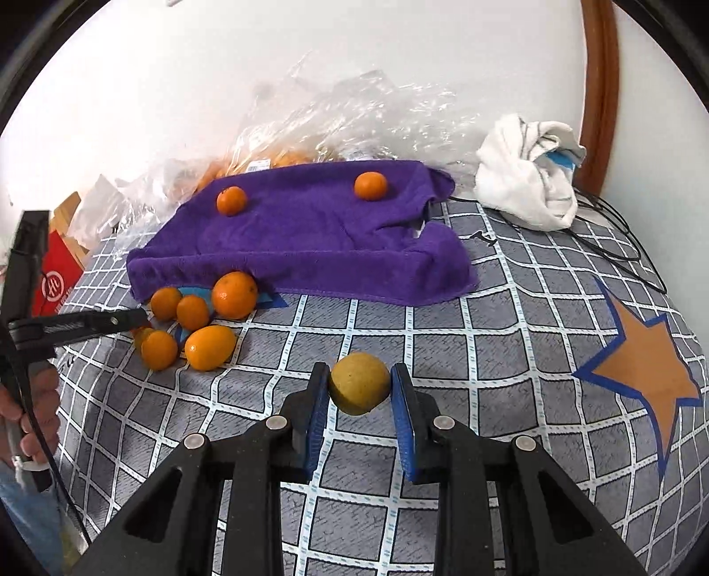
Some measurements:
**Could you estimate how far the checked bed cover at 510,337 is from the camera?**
Approximately 17.0 cm.

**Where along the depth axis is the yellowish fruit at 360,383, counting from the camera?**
Approximately 10.8 cm.

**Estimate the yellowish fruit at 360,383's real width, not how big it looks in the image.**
Approximately 2.8 cm.

